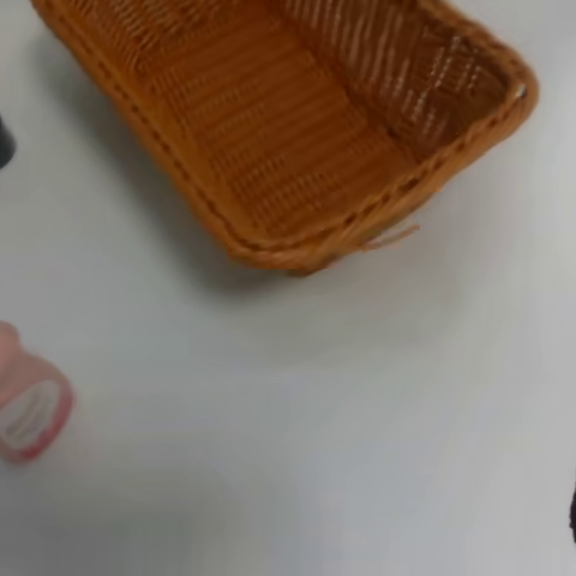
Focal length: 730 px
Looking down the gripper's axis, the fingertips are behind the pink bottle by 22.1 cm.
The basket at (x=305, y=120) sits 39.9 cm from the gripper's fingertips.
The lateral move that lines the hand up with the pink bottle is 12.2 cm left.
